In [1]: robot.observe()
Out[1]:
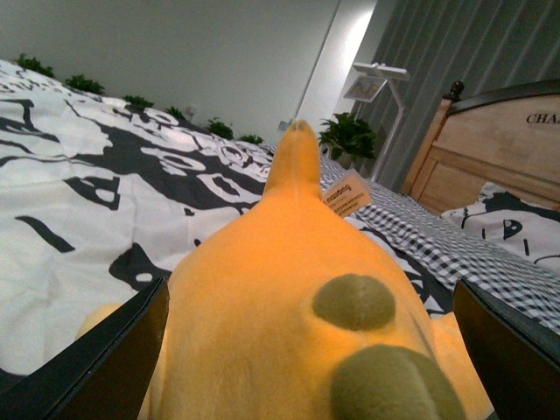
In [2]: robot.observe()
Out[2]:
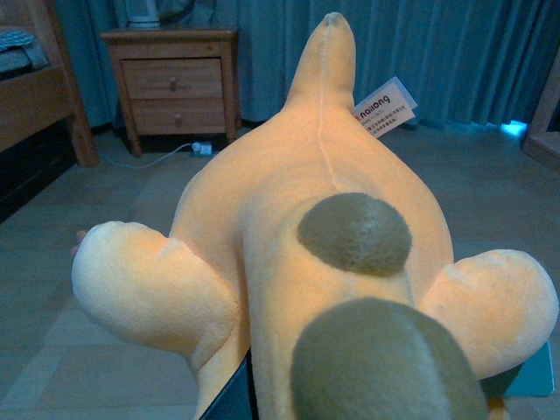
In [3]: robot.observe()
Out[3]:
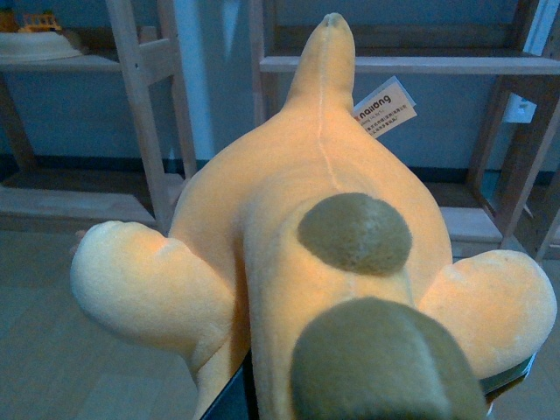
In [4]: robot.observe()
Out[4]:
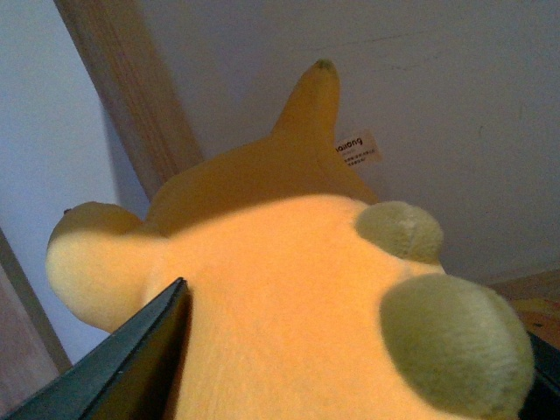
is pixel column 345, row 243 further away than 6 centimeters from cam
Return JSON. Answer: {"answer": true}
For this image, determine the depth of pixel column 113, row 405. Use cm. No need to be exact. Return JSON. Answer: {"answer_cm": 6}
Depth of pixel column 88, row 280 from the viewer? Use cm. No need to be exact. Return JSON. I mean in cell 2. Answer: {"answer_cm": 11}
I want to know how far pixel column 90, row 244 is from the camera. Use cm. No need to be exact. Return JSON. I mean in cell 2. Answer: {"answer_cm": 12}
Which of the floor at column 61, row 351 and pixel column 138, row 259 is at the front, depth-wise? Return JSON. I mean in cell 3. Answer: {"answer": "pixel column 138, row 259"}
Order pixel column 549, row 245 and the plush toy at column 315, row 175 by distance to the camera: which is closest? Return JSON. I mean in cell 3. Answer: {"answer": "plush toy at column 315, row 175"}
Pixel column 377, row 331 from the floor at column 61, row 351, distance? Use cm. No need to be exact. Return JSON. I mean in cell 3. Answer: {"answer_cm": 87}
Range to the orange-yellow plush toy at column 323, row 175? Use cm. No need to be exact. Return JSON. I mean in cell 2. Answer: {"answer_cm": 10}
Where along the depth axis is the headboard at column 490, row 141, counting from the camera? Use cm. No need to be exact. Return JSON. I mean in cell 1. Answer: {"answer_cm": 150}
